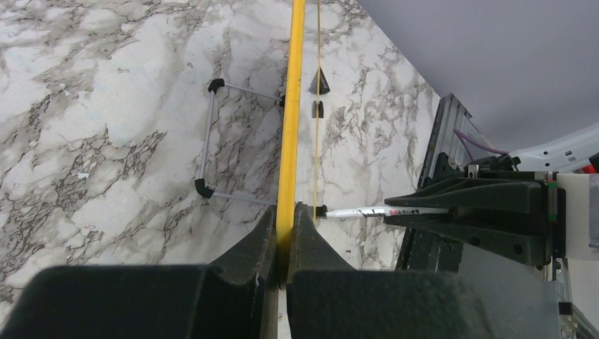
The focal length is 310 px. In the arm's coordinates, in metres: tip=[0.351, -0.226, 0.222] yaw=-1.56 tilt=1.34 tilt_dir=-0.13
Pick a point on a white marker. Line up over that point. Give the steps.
White marker: pixel (377, 211)
Going straight down, the gripper lands at: (186, 264)
Offset right in the picture ≈ 0.135 m
Offset up in the picture ≈ 0.042 m
Picture right, in the arm's axes = (cos(yaw), sin(yaw)) = (cos(-1.56), sin(-1.56)) = (0.011, -1.000)
Picture up, in the arm's axes = (-sin(yaw), cos(yaw)) = (1.000, 0.011)
Move = offset right × picture right + offset up × picture up = 0.135 × (0.011, -1.000) + 0.042 × (1.000, 0.011) = (0.043, -0.135) m
Goal = tip + move = (0.351, -0.226) + (0.043, -0.135) = (0.394, -0.361) m
Distance to move = √(0.043² + (-0.135)²) = 0.142 m
Lined up already (within 0.02 m)? 0.142 ≥ 0.02, so no
